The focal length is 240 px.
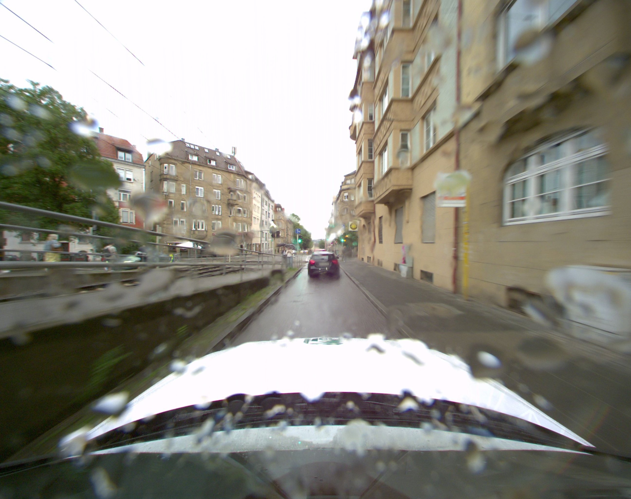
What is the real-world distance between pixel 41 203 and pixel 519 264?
30.5 metres

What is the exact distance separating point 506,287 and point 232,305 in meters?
6.39

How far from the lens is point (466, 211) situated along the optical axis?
6.92 m

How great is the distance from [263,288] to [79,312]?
6230mm

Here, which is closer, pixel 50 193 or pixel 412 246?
pixel 412 246

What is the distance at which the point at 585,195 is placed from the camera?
393cm

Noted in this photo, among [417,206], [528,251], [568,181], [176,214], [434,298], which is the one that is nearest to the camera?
[568,181]

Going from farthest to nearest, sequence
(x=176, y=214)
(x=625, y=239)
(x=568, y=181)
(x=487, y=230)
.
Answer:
(x=176, y=214) → (x=487, y=230) → (x=568, y=181) → (x=625, y=239)

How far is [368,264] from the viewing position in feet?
67.4

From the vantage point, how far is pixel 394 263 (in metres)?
14.1

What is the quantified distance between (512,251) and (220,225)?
53.6 m

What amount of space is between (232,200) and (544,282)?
54730 millimetres

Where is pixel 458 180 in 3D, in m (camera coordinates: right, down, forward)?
(3.77, -1.83, 6.45)

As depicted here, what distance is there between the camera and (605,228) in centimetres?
354

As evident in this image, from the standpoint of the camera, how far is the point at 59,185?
2145cm

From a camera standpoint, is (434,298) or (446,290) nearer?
(434,298)

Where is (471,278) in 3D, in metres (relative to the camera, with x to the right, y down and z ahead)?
(4.31, 0.87, 6.73)

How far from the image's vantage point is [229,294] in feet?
17.7

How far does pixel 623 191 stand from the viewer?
10.9ft

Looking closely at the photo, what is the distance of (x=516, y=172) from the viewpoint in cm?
538

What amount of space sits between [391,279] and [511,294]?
5536 mm

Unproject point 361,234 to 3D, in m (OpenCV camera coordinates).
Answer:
(4.63, -1.47, 26.10)

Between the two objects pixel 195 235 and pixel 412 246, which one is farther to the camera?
pixel 195 235
